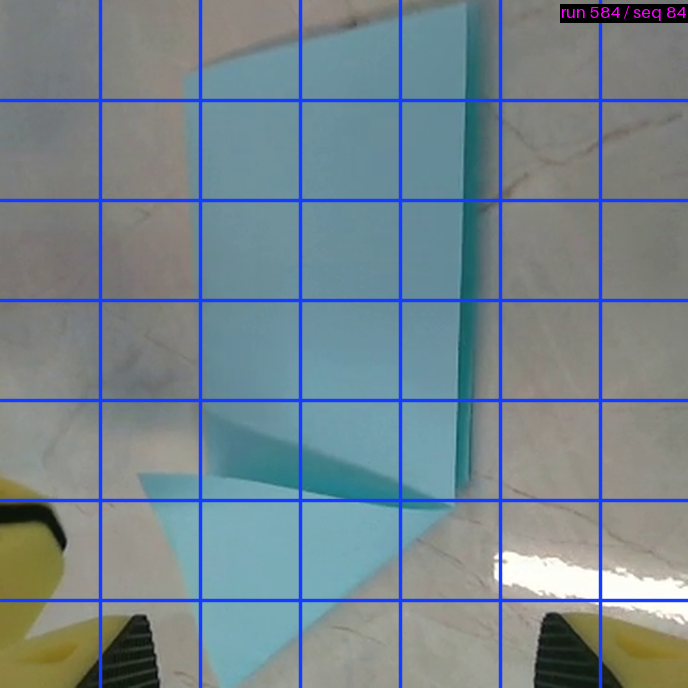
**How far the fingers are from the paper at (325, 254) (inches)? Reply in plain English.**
The Euclidean distance from the gripper fingertips to the paper at (325, 254) is 4.1 inches.

